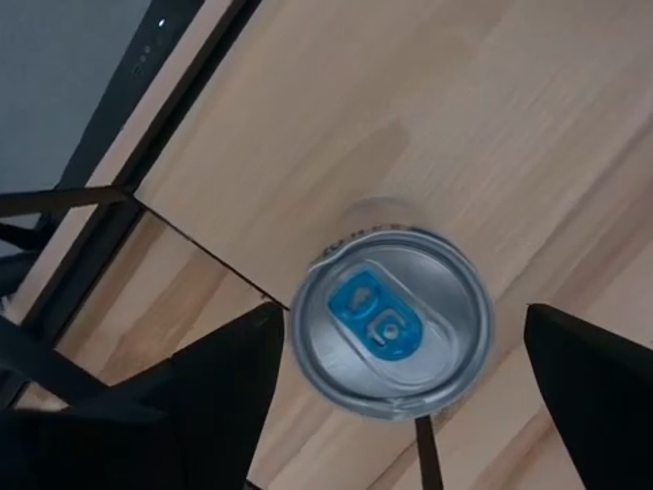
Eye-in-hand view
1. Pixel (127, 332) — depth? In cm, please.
31.0 cm
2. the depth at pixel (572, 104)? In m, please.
0.217 m
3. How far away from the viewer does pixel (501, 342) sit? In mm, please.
285 mm
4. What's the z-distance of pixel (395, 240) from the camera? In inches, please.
4.5 in
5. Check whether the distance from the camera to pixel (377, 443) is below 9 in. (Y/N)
N
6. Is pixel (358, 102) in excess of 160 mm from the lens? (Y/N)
Y
